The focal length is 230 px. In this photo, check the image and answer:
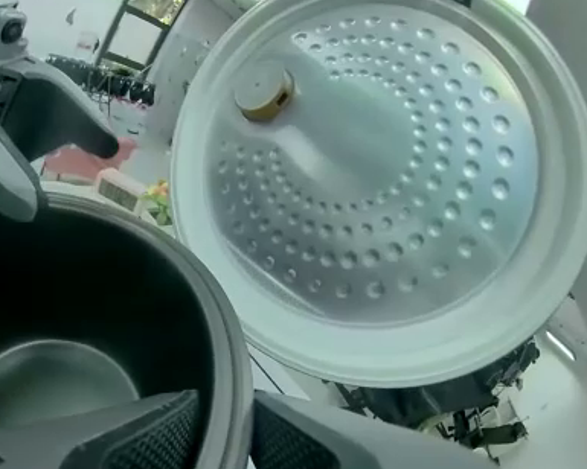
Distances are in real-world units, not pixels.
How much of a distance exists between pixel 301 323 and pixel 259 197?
0.276 ft

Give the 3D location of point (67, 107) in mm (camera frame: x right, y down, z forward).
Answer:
(-166, -114, 120)

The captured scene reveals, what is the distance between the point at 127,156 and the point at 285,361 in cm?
191.7

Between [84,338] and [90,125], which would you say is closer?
[84,338]

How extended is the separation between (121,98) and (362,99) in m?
3.41

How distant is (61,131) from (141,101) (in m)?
3.37

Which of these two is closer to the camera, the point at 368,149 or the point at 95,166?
the point at 368,149

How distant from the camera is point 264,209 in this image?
0.15 m

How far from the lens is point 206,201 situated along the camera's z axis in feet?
0.55

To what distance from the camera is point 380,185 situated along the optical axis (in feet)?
0.42

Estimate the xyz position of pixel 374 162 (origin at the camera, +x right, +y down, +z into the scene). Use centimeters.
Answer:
(4.4, -3.9, 12.8)

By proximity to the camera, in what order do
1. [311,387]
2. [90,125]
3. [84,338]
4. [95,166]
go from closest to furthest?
[84,338]
[90,125]
[95,166]
[311,387]

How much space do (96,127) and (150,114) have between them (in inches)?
170.82

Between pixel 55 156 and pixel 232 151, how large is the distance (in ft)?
5.85

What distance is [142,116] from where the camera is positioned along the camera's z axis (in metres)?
3.00

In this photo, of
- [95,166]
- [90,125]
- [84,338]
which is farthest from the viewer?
[95,166]

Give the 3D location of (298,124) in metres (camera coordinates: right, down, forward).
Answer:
(0.005, -0.069, 0.145)

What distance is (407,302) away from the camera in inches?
4.53

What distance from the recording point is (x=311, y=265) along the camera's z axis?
0.14 meters

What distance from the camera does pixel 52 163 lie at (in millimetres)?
1020

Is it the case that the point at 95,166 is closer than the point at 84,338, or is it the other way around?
the point at 84,338

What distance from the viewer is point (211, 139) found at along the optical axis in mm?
170

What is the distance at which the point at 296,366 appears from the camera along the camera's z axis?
11.5cm
